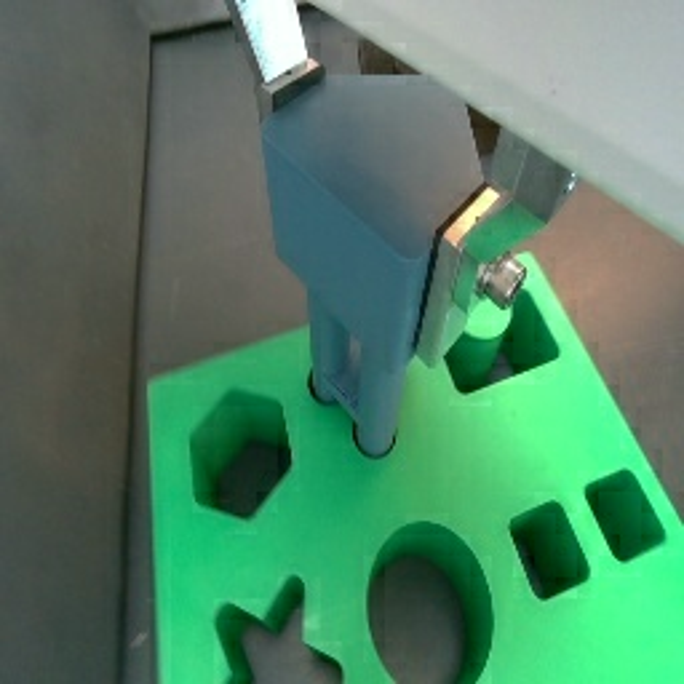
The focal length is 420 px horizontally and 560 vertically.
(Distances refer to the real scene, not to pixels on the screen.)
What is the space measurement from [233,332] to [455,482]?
0.170m

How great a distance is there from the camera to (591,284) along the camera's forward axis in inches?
12.05

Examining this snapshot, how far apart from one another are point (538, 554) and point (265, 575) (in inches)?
5.53

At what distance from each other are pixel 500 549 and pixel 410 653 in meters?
0.064

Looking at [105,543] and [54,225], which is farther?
[54,225]

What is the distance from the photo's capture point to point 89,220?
29.4 centimetres

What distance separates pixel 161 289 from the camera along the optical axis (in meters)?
0.313

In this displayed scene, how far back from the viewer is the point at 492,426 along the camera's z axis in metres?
0.209

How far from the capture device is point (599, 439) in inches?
8.05

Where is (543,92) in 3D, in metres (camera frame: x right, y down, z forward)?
(0.032, -0.029, 0.063)

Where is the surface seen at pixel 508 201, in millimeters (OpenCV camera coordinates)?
(42, -26, 101)

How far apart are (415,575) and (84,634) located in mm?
167

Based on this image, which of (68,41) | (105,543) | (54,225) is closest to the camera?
(105,543)

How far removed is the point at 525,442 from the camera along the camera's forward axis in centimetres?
20.5

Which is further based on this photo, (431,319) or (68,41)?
(68,41)

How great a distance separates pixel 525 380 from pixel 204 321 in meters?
0.211

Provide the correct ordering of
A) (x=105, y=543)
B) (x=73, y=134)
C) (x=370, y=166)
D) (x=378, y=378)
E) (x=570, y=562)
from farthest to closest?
(x=73, y=134), (x=105, y=543), (x=570, y=562), (x=378, y=378), (x=370, y=166)

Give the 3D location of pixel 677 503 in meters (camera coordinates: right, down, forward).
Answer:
(0.199, 0.069, 0.240)

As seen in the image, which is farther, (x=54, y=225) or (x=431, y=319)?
(x=54, y=225)

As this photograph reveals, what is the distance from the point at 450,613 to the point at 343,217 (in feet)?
0.559

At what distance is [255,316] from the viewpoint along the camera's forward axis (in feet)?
0.985

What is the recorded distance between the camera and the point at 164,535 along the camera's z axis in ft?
0.624

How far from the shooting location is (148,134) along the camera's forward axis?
38.6cm
